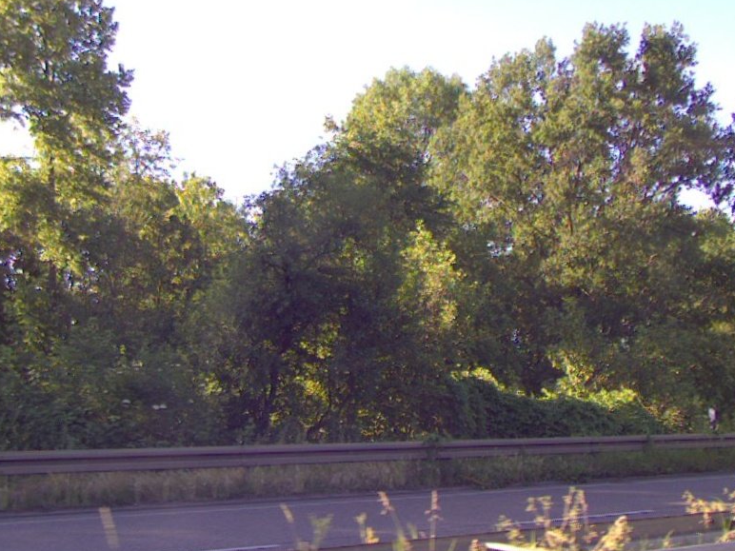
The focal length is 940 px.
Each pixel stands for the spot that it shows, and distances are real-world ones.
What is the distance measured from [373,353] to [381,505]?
28.5 feet

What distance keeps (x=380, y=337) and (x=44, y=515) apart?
10217mm

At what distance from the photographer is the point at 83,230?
113ft

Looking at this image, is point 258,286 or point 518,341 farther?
point 518,341

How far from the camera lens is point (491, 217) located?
4577 cm

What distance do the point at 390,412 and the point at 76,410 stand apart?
25.6 ft

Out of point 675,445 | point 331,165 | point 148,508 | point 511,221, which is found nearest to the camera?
point 148,508

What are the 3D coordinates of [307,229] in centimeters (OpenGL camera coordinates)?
(-120, 85, -1868)

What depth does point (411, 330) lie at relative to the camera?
75.3 feet

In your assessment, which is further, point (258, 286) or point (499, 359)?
point (499, 359)

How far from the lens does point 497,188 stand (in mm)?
41947

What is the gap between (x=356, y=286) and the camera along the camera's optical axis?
19201 millimetres

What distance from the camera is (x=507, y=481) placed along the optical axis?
16307 mm

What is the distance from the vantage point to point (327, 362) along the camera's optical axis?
1862 centimetres

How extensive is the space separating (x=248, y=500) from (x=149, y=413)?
4021 millimetres

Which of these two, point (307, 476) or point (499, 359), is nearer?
point (307, 476)

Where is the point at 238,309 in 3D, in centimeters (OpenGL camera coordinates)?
(-244, -61, -1743)

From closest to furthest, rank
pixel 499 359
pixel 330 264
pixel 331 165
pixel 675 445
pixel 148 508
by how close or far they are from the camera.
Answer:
pixel 148 508
pixel 331 165
pixel 330 264
pixel 675 445
pixel 499 359

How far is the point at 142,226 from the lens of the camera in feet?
149

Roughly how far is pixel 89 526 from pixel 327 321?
36.2ft

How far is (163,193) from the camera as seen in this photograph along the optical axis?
5789 centimetres

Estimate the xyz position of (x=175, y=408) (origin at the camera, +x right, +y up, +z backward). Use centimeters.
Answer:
(-366, -244, -1750)

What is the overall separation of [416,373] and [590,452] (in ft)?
14.1
